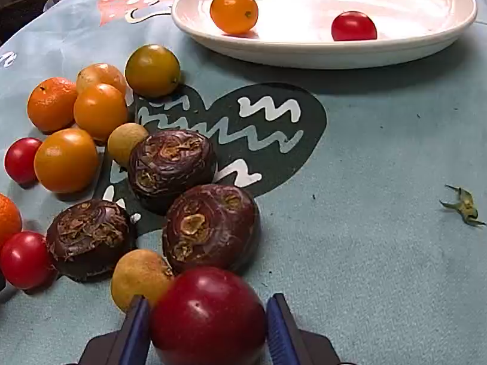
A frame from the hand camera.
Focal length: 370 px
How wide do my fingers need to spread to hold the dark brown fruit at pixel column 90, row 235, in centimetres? About 4 centimetres.
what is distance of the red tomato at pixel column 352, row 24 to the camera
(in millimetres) About 197 millimetres.
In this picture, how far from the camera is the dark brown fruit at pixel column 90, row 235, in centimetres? About 16 centimetres.
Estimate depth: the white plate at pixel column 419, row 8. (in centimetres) About 24 centimetres.
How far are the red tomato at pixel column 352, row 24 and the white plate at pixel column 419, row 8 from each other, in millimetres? About 117 millimetres.
